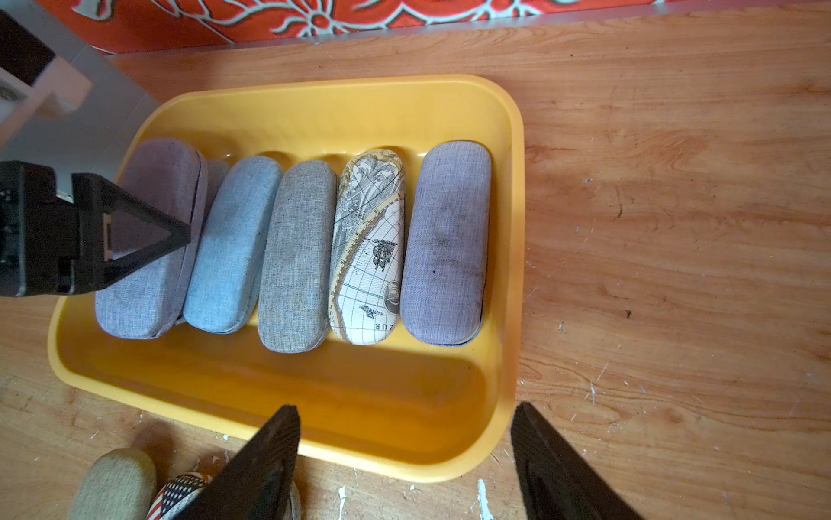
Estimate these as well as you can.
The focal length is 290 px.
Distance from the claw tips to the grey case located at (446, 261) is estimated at 13 centimeters.
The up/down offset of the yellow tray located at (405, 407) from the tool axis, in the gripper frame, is 11 centimeters down.
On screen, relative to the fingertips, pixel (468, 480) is lower.
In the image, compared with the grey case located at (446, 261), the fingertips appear lower.
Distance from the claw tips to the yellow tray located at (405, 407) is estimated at 14 centimeters.
